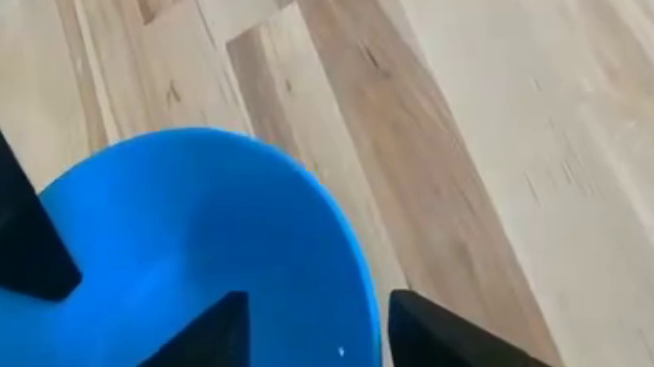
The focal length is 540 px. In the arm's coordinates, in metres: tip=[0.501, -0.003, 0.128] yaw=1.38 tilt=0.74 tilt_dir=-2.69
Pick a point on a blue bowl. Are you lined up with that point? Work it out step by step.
Blue bowl: pixel (190, 211)
Spot straight below the gripper: (456, 325)
Offset right in the image ≈ -0.046 m
Offset up in the image ≈ 0.029 m
Image right, in the arm's axes = (cos(yaw), sin(yaw)) = (cos(1.38), sin(1.38)) = (0.190, 0.982)
Image up, in the arm's axes = (-sin(yaw), cos(yaw)) = (-0.982, 0.190)
Move = offset right * image right + offset up * image up = -0.046 * (0.190, 0.982) + 0.029 * (-0.982, 0.190) = (-0.037, -0.040) m
Goal = tip + move = (0.501, -0.003) + (-0.037, -0.040) = (0.464, -0.043) m
Distance to move = sqrt((-0.037)^2 + (-0.040)^2) = 0.054 m
Lined up (within 0.02 m)? 0.054 >= 0.02, so no
